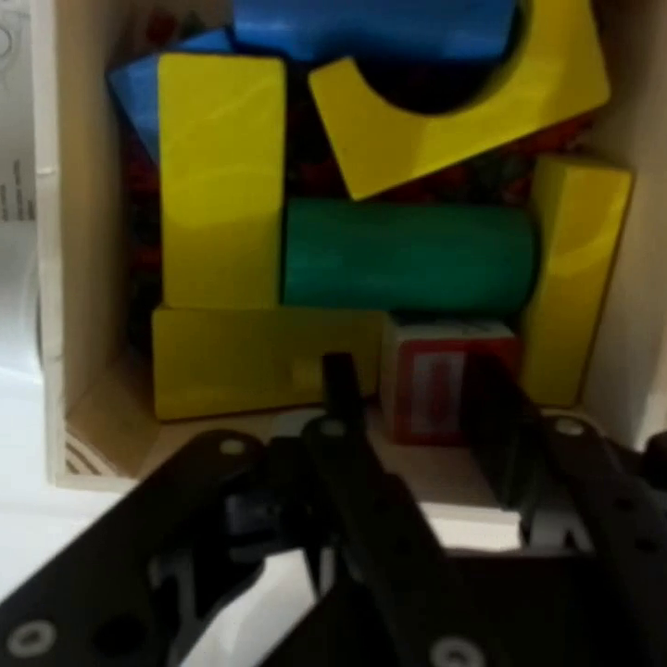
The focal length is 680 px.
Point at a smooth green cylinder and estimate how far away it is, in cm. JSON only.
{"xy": [440, 257], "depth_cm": 16.2}
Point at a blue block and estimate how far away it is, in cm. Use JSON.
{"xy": [420, 31], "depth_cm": 14.5}
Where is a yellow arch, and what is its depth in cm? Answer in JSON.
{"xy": [395, 144], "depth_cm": 15.0}
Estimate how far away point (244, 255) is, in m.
0.16
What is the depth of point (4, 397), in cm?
22.3
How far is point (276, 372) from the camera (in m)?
0.17
